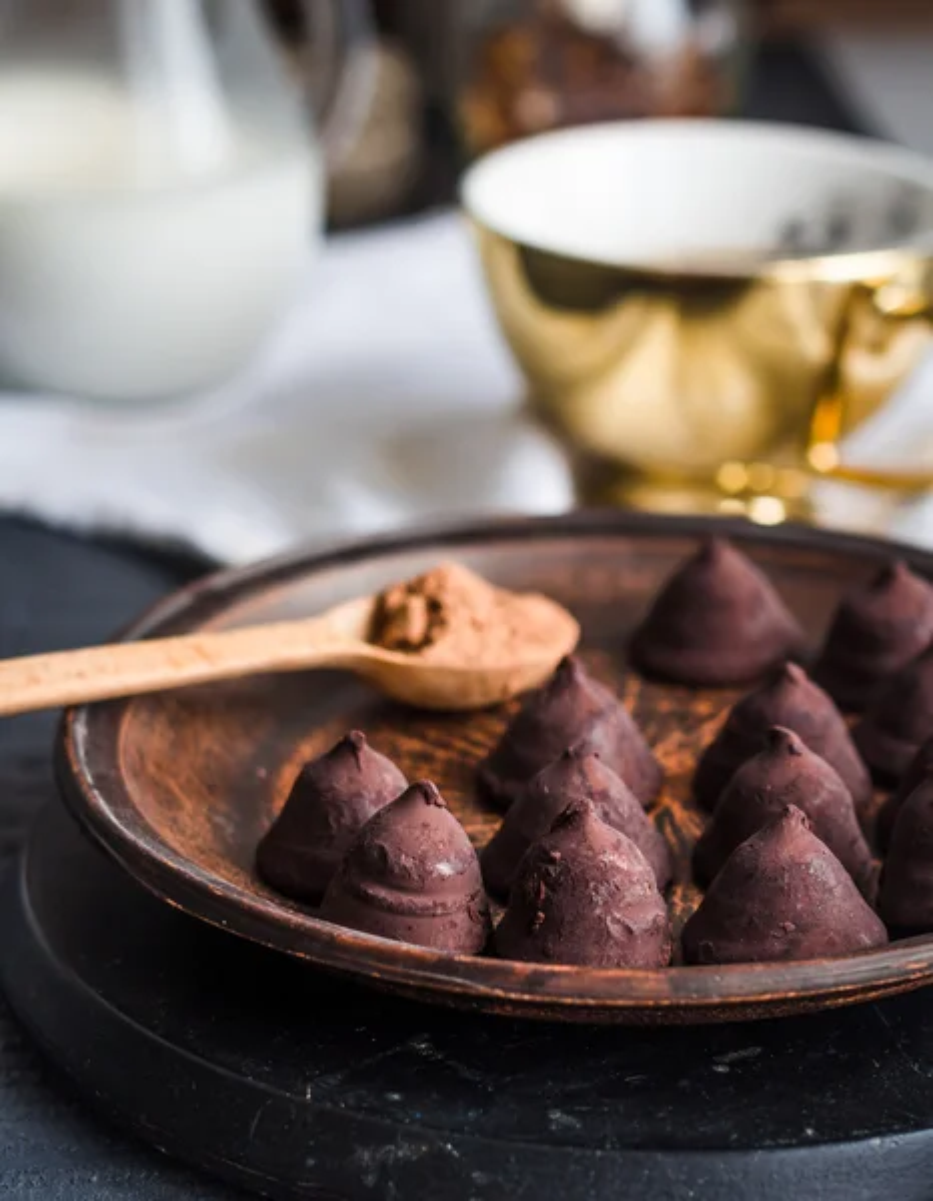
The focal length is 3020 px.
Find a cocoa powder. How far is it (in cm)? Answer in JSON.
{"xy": [463, 619], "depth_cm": 56.2}
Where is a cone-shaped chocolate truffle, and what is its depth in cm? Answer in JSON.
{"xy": [781, 901], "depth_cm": 45.6}
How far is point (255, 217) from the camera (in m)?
0.719
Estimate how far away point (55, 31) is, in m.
0.702
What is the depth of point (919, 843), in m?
0.475
